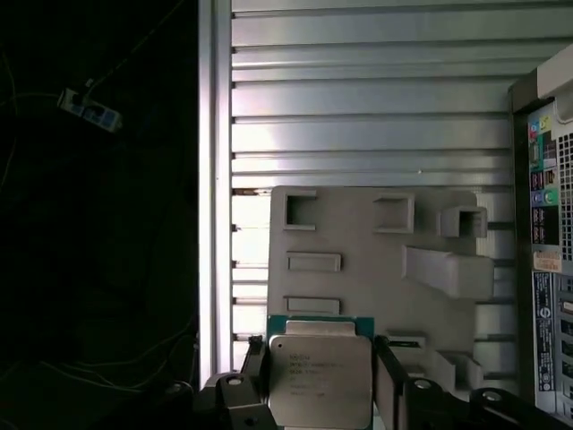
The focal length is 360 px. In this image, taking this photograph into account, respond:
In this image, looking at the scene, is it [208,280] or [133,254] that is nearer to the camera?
[208,280]

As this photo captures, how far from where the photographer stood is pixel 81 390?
1233mm

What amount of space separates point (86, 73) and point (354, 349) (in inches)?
56.22

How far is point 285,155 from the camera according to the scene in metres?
0.390

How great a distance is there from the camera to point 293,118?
0.389m

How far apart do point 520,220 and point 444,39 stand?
8.20 inches

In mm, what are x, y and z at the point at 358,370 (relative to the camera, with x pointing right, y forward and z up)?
(30, 142, -60)

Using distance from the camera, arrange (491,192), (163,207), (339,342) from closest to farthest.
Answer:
(339,342) < (491,192) < (163,207)

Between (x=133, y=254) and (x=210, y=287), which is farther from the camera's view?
(x=133, y=254)

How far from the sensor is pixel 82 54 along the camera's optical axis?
4.054 ft

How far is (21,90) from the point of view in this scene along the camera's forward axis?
1.244 meters

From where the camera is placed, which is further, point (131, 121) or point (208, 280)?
point (131, 121)

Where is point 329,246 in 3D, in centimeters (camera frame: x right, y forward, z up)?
(4.7, 37.7, -2.6)

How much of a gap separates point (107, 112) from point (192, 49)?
36.5 cm

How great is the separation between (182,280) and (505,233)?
3.410 ft

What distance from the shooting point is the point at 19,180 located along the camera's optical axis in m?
1.238

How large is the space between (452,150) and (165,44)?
3.825ft

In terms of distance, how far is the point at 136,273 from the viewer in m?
1.217

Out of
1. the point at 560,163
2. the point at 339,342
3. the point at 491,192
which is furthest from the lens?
the point at 491,192

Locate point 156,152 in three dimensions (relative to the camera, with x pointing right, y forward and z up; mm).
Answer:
(-442, 1217, 238)

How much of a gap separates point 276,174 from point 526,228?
0.264 m

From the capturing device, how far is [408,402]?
3.85 inches

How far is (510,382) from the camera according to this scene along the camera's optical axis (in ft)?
1.216
